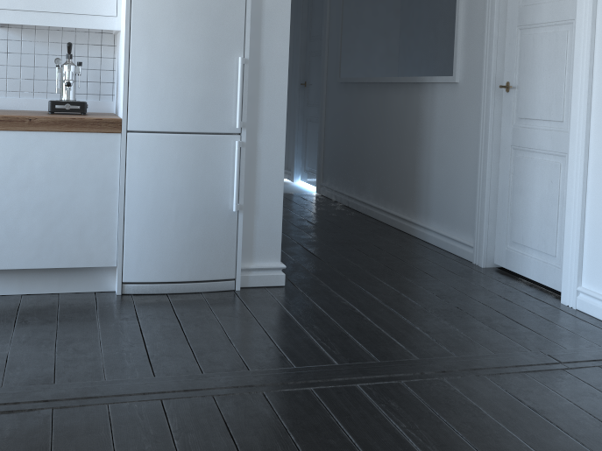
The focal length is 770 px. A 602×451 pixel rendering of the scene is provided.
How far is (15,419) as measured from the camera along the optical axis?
2.50 metres

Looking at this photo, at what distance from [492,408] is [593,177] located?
1620 mm

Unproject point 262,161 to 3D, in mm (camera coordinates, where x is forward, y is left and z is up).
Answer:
(4079, 204, 339)

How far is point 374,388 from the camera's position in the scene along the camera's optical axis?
2859 millimetres

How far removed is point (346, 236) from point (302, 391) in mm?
2946

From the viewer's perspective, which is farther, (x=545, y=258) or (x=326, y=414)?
(x=545, y=258)

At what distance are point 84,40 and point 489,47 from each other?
7.97 feet

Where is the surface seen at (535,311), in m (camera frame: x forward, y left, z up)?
(3.93, -1.17, -0.42)

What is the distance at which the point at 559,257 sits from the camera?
13.9ft

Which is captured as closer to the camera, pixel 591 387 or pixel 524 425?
pixel 524 425

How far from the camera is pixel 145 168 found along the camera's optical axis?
383 centimetres

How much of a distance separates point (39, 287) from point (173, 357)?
44.8 inches

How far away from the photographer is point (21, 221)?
3722 millimetres

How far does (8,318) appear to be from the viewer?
3.48m

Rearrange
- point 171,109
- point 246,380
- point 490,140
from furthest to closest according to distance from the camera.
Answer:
point 490,140, point 171,109, point 246,380

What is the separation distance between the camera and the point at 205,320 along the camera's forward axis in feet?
11.7

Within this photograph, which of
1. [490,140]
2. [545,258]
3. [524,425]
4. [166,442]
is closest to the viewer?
[166,442]

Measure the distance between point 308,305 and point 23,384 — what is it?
1.50 m

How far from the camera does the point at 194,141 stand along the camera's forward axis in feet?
12.7

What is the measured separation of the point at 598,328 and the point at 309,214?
10.6ft

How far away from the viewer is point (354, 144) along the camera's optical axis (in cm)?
702

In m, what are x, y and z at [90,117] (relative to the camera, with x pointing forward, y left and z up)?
(3.72, 1.02, 0.52)

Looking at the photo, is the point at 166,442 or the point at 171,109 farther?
the point at 171,109
